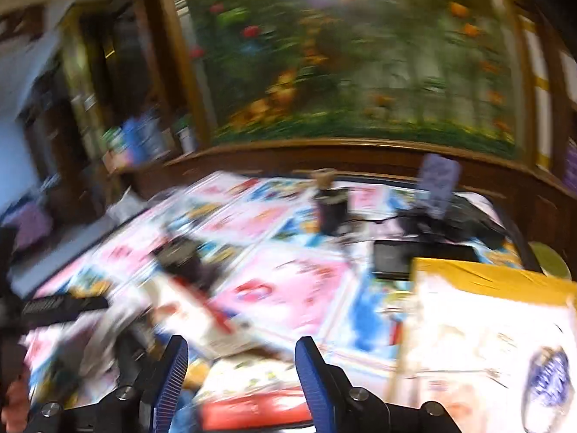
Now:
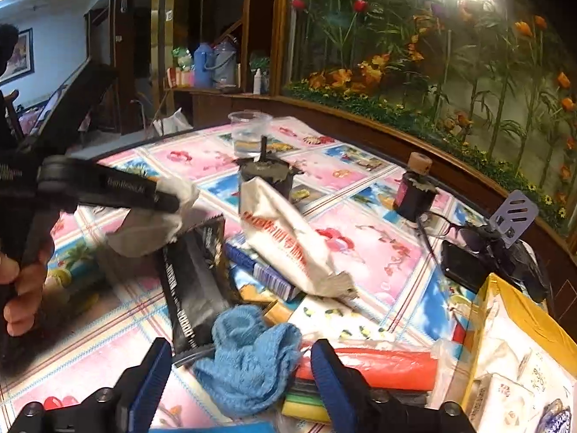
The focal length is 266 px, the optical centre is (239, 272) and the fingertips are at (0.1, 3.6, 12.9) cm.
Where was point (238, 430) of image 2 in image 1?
out of view
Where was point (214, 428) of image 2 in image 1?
out of view
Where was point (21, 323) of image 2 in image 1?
[18, 423]
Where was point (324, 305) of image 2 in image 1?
[234, 361]
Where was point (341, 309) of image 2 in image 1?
[249, 360]
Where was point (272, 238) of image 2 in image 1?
[181, 319]
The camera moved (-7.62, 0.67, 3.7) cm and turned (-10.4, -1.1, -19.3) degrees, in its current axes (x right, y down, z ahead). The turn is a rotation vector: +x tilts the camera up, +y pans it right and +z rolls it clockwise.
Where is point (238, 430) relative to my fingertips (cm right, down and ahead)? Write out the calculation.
In image 1: out of view, so can't triangulate
Depth by eye ≈ 12.2 cm
Right of the camera ≈ -0.1 cm
Down from the camera ≈ 8.3 cm
From the fingertips = (right, down, depth) − fingertips = (-0.1, 8.3, 12.2) − (0.1, 3.6, 12.9) = (-0.2, 4.7, -0.7) cm
Between the fingers? no
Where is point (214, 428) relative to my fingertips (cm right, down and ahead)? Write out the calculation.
In image 1: out of view, so can't triangulate
Depth by eye ≈ 12.3 cm
Right of the camera ≈ -1.3 cm
Down from the camera ≈ 8.2 cm
From the fingertips = (right, down, depth) − fingertips = (-1.3, 8.2, 12.3) − (0.1, 3.6, 12.9) = (-1.4, 4.6, -0.6) cm
Between the fingers? no
